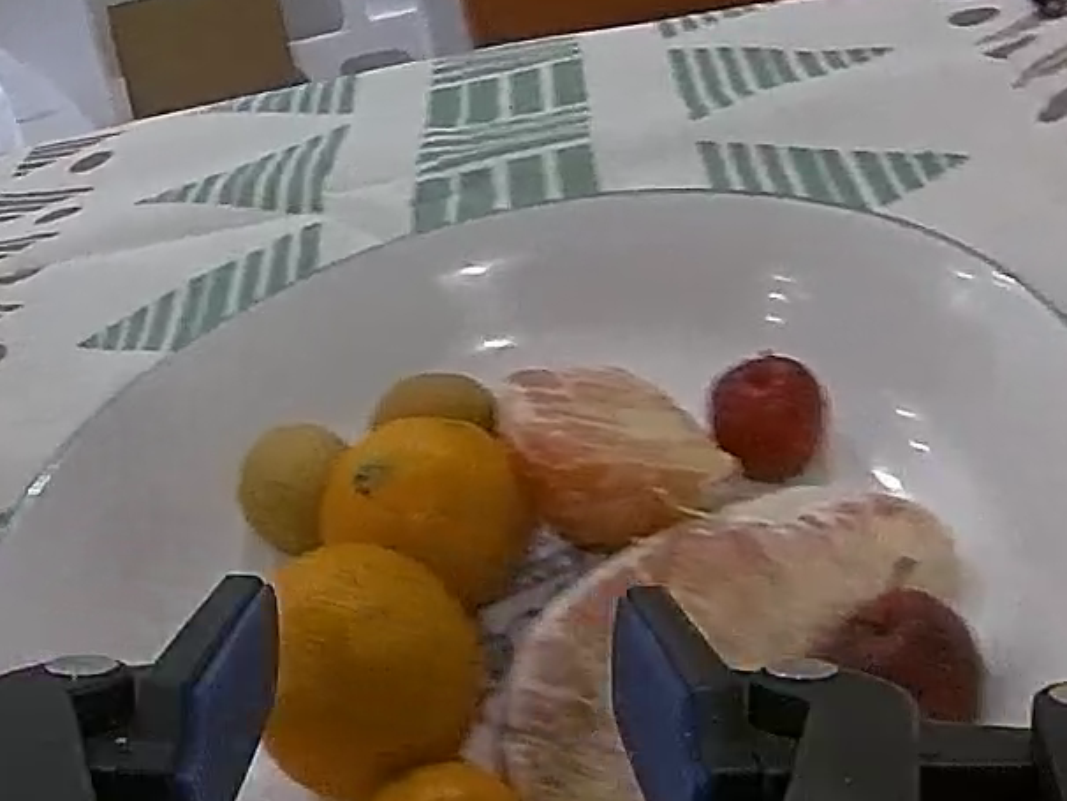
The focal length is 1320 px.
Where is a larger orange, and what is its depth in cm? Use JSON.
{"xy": [435, 495], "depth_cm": 22.8}
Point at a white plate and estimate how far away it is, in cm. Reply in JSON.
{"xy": [974, 398], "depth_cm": 22.6}
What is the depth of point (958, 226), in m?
0.316
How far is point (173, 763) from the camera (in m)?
0.091
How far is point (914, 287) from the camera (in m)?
0.246
